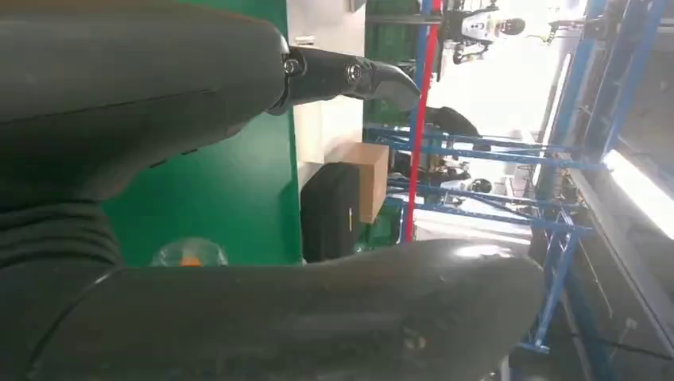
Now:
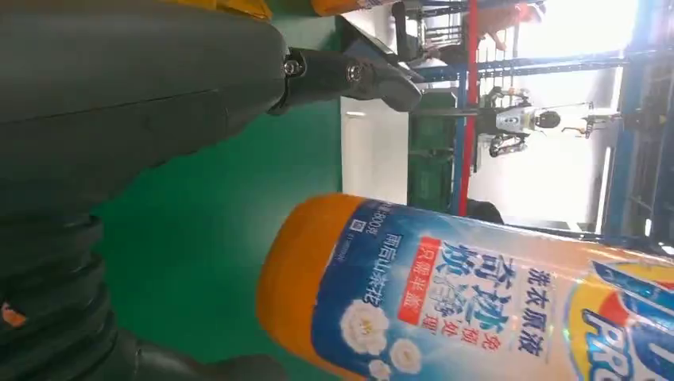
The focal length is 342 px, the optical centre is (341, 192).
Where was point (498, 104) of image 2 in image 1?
[467, 6]
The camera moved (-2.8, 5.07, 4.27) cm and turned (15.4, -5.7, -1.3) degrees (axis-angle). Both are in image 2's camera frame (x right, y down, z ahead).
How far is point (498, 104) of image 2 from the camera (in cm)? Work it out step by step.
Same point in image 1: (467, 6)
Lens distortion: small
Without the rotation = (467, 6) rotated by (-15.4, 5.7, 1.3) degrees = (495, 110)
Parallax in y = 110 − 104 = 6 px, too small to triangulate
Estimated depth ≈ 379.7 cm
